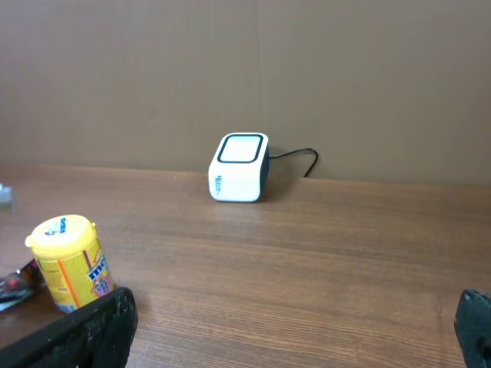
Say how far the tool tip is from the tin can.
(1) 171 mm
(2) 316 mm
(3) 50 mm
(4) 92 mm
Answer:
2
